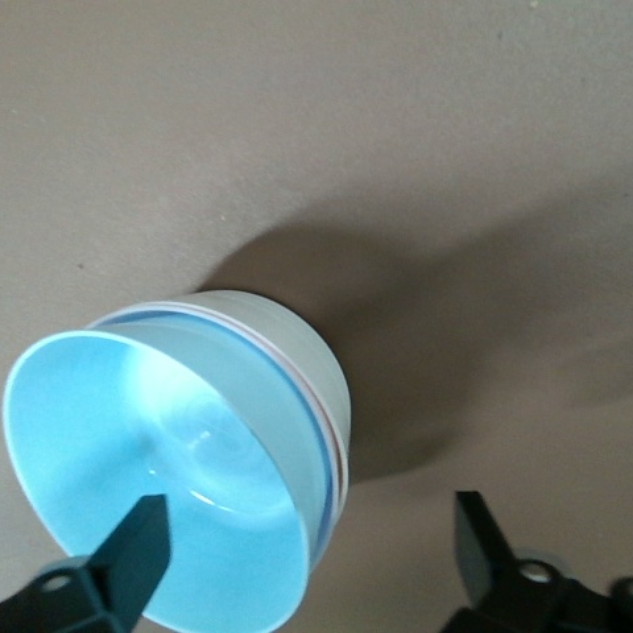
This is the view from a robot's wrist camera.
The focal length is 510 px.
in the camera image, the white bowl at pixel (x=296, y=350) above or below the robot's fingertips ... above
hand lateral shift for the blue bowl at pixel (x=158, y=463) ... 3 inches to the left
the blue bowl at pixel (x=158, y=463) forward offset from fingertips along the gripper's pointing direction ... 2 inches
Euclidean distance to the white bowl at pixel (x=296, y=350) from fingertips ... 2 inches
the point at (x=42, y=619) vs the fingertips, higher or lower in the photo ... lower
